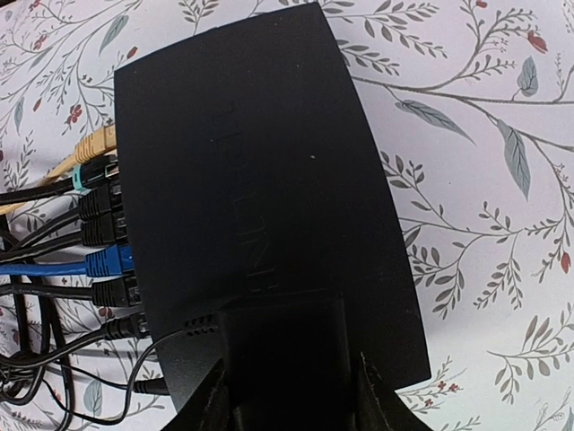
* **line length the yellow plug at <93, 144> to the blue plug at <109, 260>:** 0.056 metres
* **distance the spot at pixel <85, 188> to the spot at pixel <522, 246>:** 0.209 metres
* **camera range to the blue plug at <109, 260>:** 0.116 metres
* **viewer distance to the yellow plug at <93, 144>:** 0.123 metres
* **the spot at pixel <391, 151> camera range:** 0.127 metres
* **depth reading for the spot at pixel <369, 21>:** 0.134 metres
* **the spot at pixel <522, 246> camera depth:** 0.115 metres
